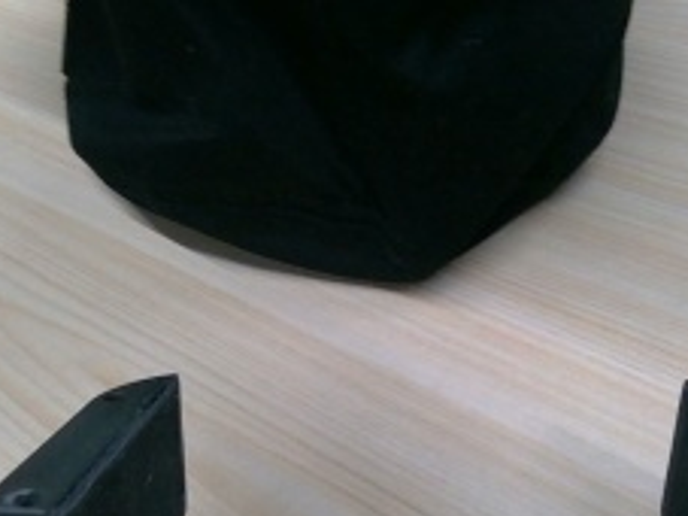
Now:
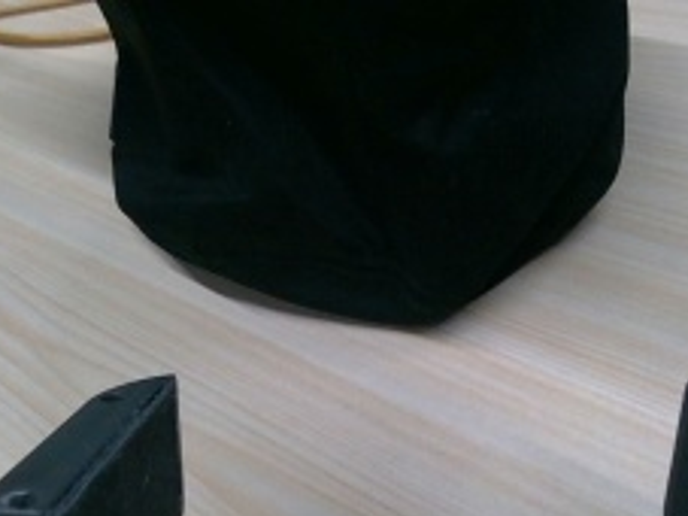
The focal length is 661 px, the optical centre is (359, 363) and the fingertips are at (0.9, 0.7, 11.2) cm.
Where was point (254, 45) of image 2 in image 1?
out of view
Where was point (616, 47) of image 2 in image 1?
out of view
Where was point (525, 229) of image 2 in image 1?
[516, 179]
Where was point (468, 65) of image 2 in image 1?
out of view
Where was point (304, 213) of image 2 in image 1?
[275, 156]
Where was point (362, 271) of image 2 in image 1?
[338, 222]
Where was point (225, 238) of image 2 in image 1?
[188, 183]
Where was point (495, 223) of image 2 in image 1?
[484, 171]
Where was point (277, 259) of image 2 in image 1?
[245, 207]
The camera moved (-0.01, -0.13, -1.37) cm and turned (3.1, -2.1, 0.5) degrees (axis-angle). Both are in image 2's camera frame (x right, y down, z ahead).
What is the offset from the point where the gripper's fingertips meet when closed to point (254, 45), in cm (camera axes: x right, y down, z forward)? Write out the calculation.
Same point in image 1: out of view, so can't triangulate
Depth ~ 15.3 cm
Right of the camera = (x - centre x) * depth / focal length = (254 - 359) * 15.3 / 661 = -2.4 cm
Down from the camera = (y - centre y) * depth / focal length = (45 - 363) * 15.3 / 661 = -7.4 cm
From the fingertips = (right, down, depth) - fingertips = (-2.4, -7.4, 15.3) - (0.9, 0.7, 11.2) = (-3.3, -8.1, 4.1) cm
If I closed now, would that point be between the fingertips? no
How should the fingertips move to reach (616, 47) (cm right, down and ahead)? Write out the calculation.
Same point in image 1: out of view, so can't triangulate
Depth ~ 18.1 cm
Right of the camera = (x - centre x) * depth / focal length = (616 - 359) * 18.1 / 661 = 7.0 cm
Down from the camera = (y - centre y) * depth / focal length = (47 - 363) * 18.1 / 661 = -8.7 cm
From the fingertips = (right, down, depth) - fingertips = (7.0, -8.7, 18.1) - (0.9, 0.7, 11.2) = (6.1, -9.4, 6.9) cm
If I closed now, would that point be between the fingertips? no
